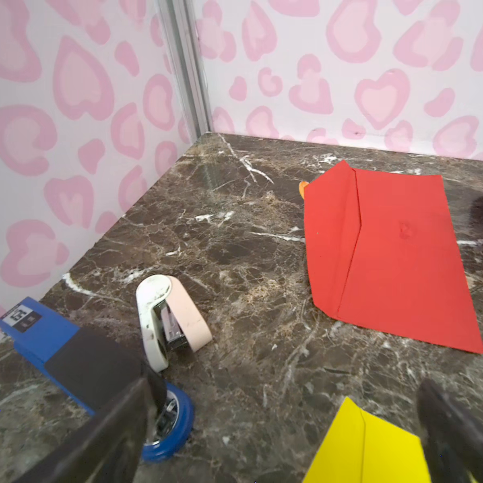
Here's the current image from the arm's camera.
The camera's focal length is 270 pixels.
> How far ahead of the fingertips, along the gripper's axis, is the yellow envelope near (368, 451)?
25 mm
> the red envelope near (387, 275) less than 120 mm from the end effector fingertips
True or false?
false
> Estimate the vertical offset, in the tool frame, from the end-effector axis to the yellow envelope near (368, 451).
down by 84 mm
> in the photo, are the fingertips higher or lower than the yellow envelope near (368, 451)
higher
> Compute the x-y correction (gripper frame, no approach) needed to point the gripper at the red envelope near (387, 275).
right by 94 mm, down by 46 mm
